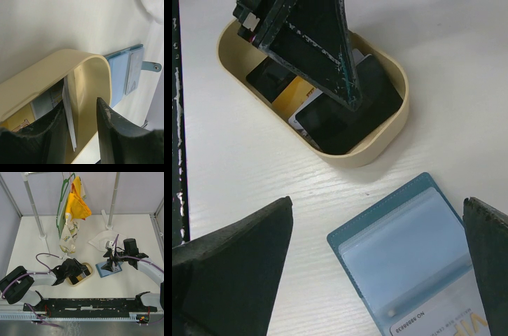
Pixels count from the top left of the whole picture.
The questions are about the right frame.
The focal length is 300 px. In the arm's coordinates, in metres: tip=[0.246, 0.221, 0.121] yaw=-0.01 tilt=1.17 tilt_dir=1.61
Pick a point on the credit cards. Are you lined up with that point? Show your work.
Credit cards: pixel (329, 126)
Spot straight below the gripper: (391, 223)
Offset right in the image ≈ -0.055 m
Offset up in the image ≈ 0.087 m
Image right, in the arm's axes = (cos(yaw), sin(yaw)) = (cos(-0.01), sin(-0.01)) = (1.000, -0.010)
Image up, in the arm's axes = (-sin(yaw), cos(yaw)) = (0.010, 1.000)
Move = offset right · image right + offset up · image up = -0.055 · (1.000, -0.010) + 0.087 · (0.010, 1.000) = (-0.054, 0.088) m
Goal = tip + move = (0.246, 0.221) + (-0.054, 0.088) = (0.192, 0.309) m
Length of the move = √((-0.054)² + 0.088²) = 0.103 m
Lined up (within 0.02 m)? 0.103 ≥ 0.02, so no
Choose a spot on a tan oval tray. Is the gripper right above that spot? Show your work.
Tan oval tray: pixel (391, 129)
Spot straight below the gripper: (391, 223)
Offset right in the image ≈ 0.002 m
Offset up in the image ≈ 0.075 m
Image right, in the arm's axes = (cos(yaw), sin(yaw)) = (cos(-0.01), sin(-0.01)) = (1.000, -0.010)
Image up, in the arm's axes = (-sin(yaw), cos(yaw)) = (0.010, 1.000)
Move = offset right · image right + offset up · image up = 0.002 · (1.000, -0.010) + 0.075 · (0.010, 1.000) = (0.003, 0.075) m
Goal = tip + move = (0.246, 0.221) + (0.003, 0.075) = (0.249, 0.296) m
Length of the move = √(0.003² + 0.075²) = 0.075 m
Lined up (within 0.02 m)? 0.075 ≥ 0.02, so no
